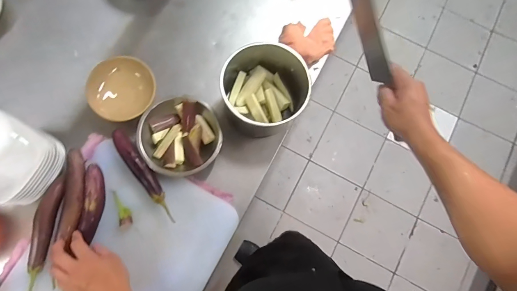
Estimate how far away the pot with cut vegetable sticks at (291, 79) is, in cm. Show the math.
Endpoints: (263, 42), (263, 137)
Physical size ≈ 20.7 cm
Size in the image = 137 − 42 = 95 px
Focal length ≈ 290 px
Depth = focal length × physical size ÷ size in the image = 290 × 20.7 ÷ 95 = 63.2 cm
